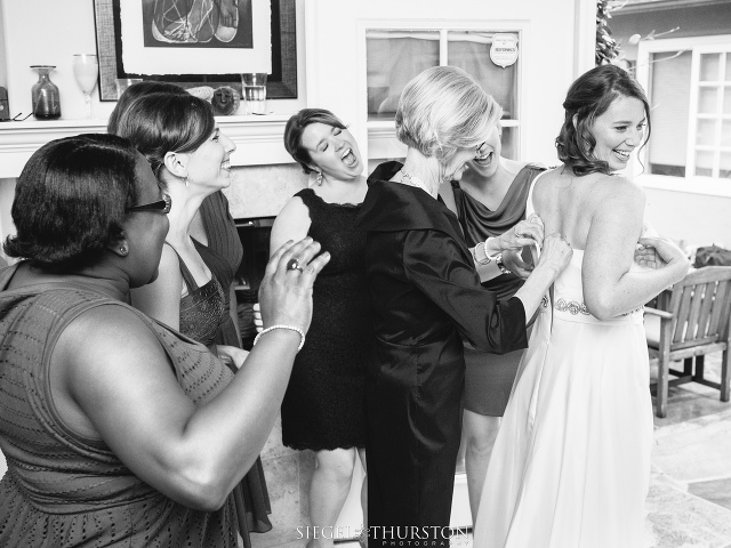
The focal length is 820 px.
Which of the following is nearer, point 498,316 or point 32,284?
point 32,284

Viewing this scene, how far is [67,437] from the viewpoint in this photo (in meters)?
1.21

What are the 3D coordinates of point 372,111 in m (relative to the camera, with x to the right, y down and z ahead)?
(0.03, -0.66, 3.32)

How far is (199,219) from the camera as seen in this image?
2633 millimetres

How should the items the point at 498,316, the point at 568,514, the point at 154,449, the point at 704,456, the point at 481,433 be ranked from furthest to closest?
the point at 704,456 > the point at 481,433 > the point at 568,514 > the point at 498,316 > the point at 154,449

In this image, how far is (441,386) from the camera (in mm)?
2270

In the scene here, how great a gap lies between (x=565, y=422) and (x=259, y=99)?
1.73 m

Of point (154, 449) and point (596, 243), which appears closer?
point (154, 449)

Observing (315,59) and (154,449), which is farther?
(315,59)

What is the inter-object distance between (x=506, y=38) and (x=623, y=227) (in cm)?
141

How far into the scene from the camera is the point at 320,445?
292cm

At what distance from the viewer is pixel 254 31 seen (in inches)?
130

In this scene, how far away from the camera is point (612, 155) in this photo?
2.31 meters

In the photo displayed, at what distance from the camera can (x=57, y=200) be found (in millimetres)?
1236

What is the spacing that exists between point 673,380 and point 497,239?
359 cm

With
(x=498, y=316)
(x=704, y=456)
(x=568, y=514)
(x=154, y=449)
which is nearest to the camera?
(x=154, y=449)

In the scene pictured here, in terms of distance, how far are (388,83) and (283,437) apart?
1445 millimetres

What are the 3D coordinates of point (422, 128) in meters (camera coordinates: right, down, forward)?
(0.15, -0.38, 2.15)

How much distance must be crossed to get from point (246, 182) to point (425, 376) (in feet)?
4.77

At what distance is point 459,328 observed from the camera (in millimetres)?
2109

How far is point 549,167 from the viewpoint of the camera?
335 cm

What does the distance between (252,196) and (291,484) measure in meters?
1.22

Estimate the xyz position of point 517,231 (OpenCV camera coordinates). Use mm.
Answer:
(449, -126, 2413)
